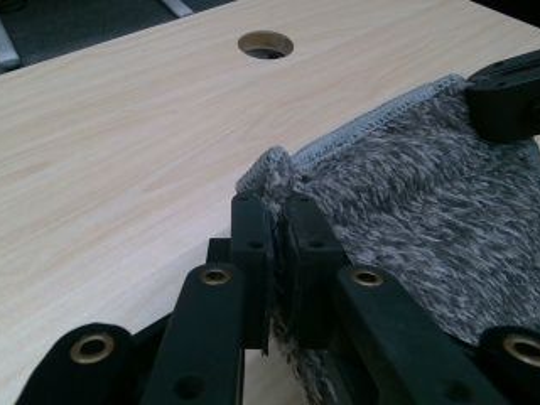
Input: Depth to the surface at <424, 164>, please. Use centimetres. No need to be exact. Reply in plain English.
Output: The range from the camera to the surface at <424, 164> is 12 centimetres.
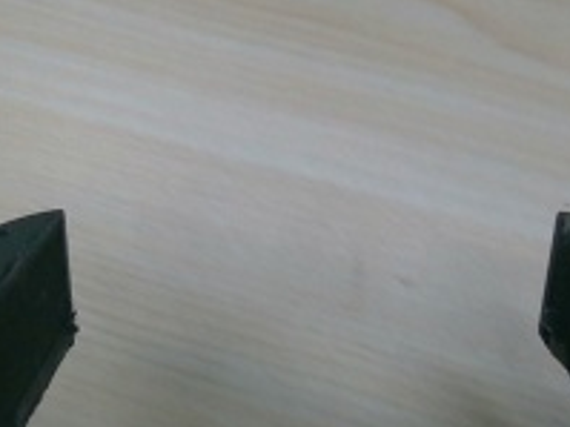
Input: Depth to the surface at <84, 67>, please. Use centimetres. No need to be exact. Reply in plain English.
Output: The range from the camera to the surface at <84, 67> is 16 centimetres.
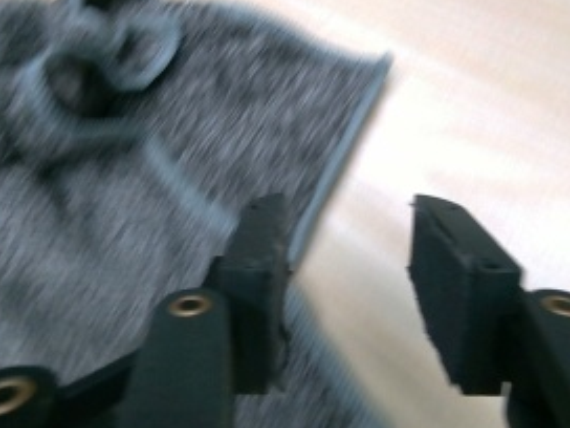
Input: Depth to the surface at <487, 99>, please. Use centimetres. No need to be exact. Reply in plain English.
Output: The range from the camera to the surface at <487, 99> is 17 centimetres.
